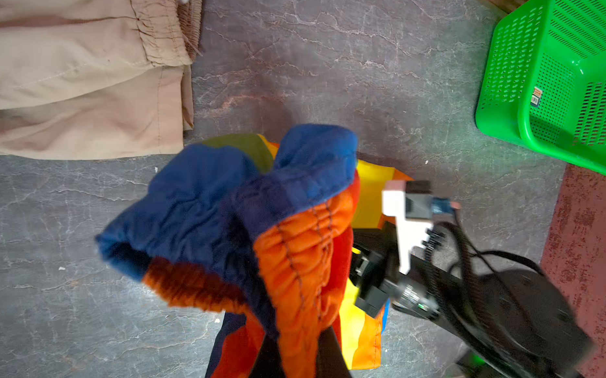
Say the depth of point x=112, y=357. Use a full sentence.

Measured from the camera, point x=112, y=357 is 27.3 centimeters away.

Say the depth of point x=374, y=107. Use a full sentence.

Measured from the camera, point x=374, y=107 is 35.4 centimeters away.

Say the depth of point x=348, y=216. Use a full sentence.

Measured from the camera, point x=348, y=216 is 7.7 centimeters away.

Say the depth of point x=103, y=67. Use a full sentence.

Measured from the camera, point x=103, y=67 is 20.9 centimeters away.

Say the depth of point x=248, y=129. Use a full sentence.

Measured from the camera, point x=248, y=129 is 29.3 centimeters away.

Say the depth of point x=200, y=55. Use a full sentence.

Measured from the camera, point x=200, y=55 is 26.2 centimeters away.

